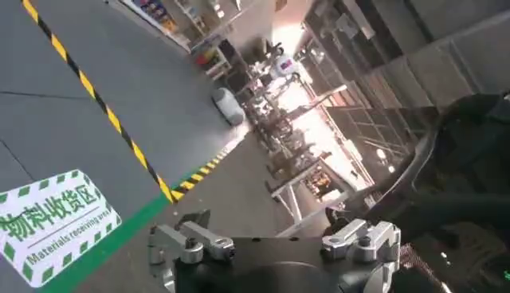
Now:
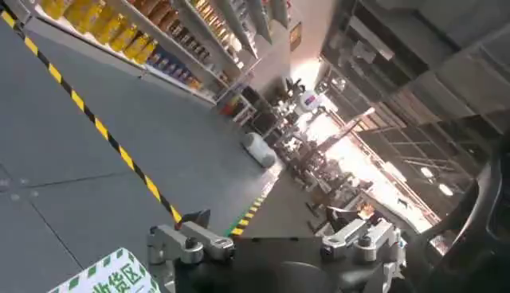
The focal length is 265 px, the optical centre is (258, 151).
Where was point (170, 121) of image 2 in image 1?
[139, 59]
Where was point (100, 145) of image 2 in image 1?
[58, 66]
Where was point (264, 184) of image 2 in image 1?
[228, 141]
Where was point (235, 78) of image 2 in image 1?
[213, 27]
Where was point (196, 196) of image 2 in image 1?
[159, 137]
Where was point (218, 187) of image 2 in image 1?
[182, 134]
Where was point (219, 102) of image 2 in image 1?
[194, 50]
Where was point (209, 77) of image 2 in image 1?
[185, 20]
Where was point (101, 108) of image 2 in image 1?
[60, 26]
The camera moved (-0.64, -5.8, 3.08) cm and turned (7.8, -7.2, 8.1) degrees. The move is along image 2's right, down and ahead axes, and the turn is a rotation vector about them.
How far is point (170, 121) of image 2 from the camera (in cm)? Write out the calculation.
In image 1: (139, 59)
Lens distortion: small
Corrected for the turn = (139, 59) rotated by (-7.8, 7.2, -8.1) degrees = (172, 115)
Shift in y = 115 - 121 = -6 px, too small to triangulate
Estimated depth ≈ 214.0 cm
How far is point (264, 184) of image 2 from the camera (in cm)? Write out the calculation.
In image 1: (228, 141)
Lens distortion: small
Corrected for the turn = (228, 141) rotated by (-7.8, 7.2, -8.1) degrees = (263, 179)
Shift in y = 179 - 184 = -5 px, too small to triangulate
Estimated depth ≈ 319.2 cm
